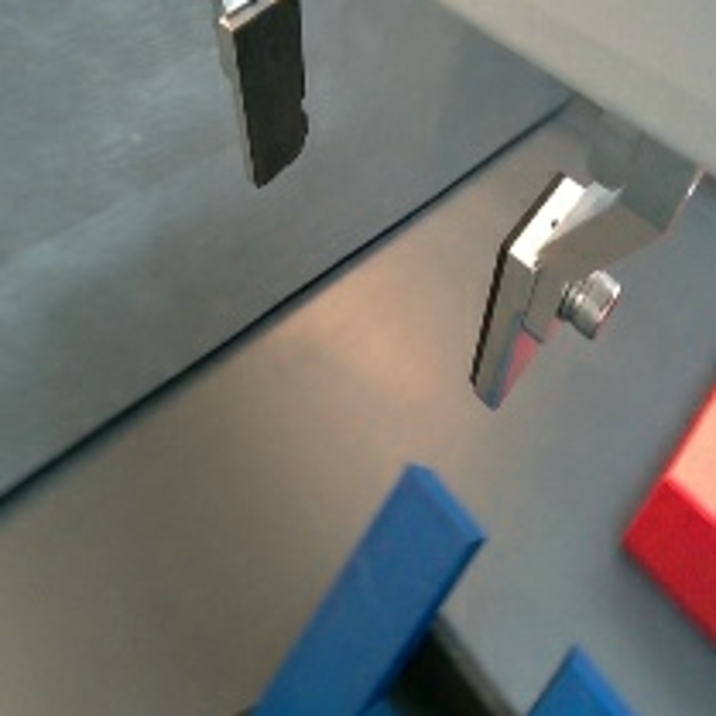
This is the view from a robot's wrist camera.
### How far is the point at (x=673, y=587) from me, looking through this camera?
27.2 cm.

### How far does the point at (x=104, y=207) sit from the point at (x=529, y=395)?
26.7 cm.

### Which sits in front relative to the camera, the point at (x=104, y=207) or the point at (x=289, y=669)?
The point at (x=289, y=669).

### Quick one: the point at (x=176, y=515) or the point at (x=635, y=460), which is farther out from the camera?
The point at (x=635, y=460).

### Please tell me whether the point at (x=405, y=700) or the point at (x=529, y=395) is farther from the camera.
The point at (x=529, y=395).

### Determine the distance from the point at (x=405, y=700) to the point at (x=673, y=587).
14.6 cm.

